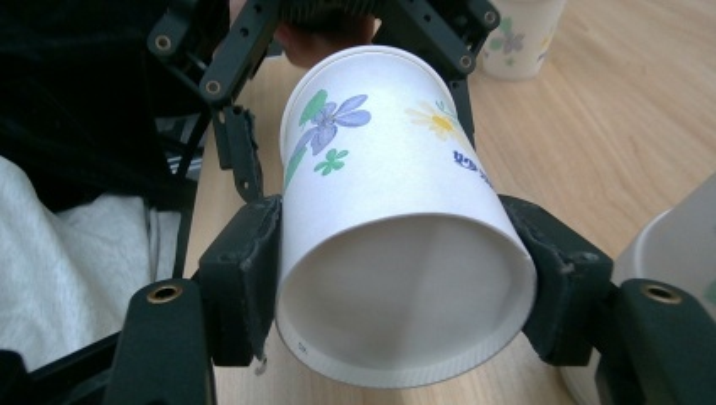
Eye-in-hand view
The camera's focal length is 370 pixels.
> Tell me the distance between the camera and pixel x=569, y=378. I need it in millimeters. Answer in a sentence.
The depth is 182 millimetres.
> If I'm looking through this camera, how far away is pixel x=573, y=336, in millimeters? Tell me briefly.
Maybe 71 millimetres.
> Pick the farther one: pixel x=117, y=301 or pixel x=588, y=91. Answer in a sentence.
Pixel x=588, y=91 is farther.
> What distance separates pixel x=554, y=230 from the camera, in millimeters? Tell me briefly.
78 millimetres.
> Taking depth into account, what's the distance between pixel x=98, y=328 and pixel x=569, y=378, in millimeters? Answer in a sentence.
It comes to 252 millimetres.
